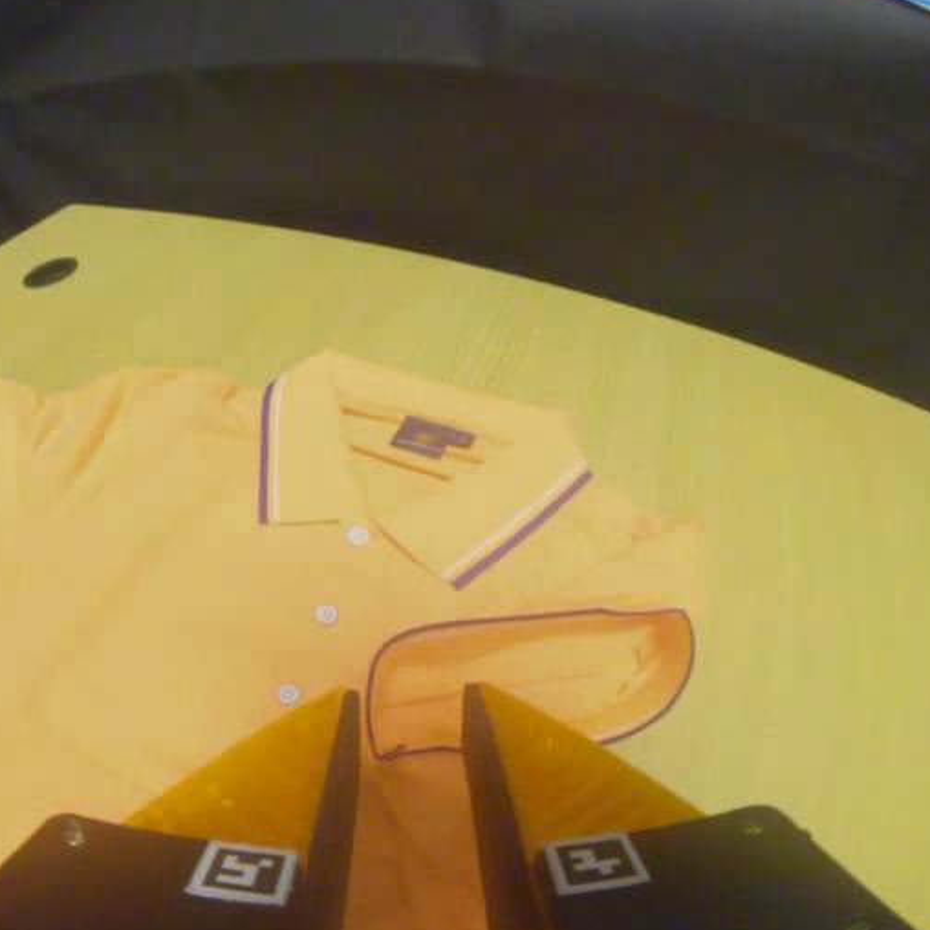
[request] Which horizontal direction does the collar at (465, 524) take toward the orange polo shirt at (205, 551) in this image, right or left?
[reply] left
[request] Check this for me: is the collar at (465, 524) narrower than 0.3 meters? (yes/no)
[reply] yes
